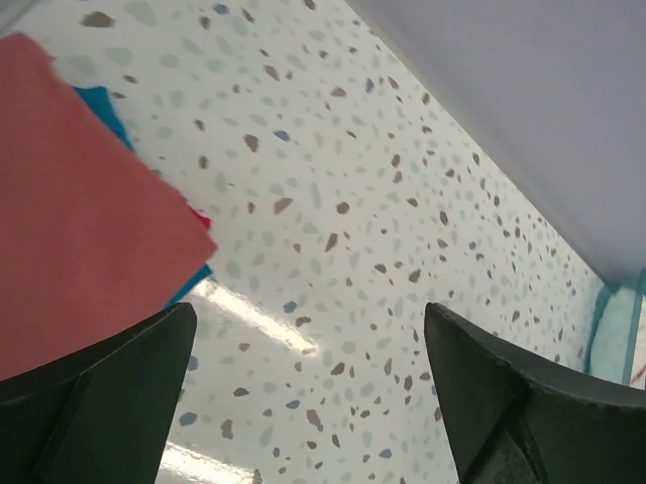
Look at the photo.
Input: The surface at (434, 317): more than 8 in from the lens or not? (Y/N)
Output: N
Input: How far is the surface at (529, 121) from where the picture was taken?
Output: 22.4 in
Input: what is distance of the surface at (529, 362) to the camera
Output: 3.5 in
